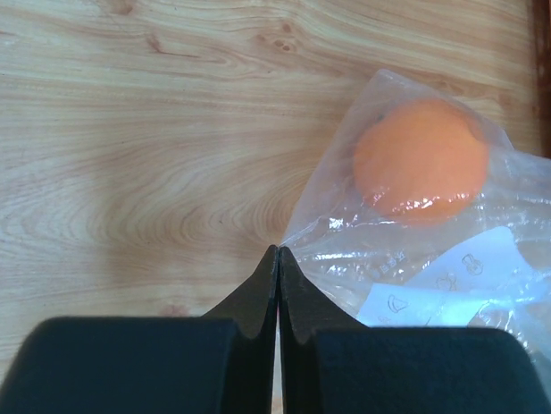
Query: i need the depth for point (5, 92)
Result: Estimated at 14.9 centimeters.
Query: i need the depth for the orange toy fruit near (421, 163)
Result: Estimated at 19.1 centimeters.
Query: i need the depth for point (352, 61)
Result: Estimated at 22.9 centimeters.
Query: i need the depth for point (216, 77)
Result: Estimated at 18.9 centimeters.
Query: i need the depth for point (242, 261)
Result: Estimated at 20.6 centimeters.
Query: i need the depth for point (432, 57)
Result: Estimated at 26.2 centimeters.
